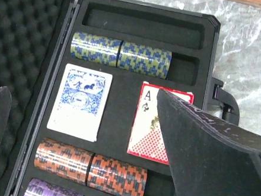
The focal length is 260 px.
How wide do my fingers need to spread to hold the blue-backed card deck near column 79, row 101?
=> Approximately 66 millimetres
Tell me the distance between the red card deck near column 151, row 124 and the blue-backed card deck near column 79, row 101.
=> Approximately 96 millimetres
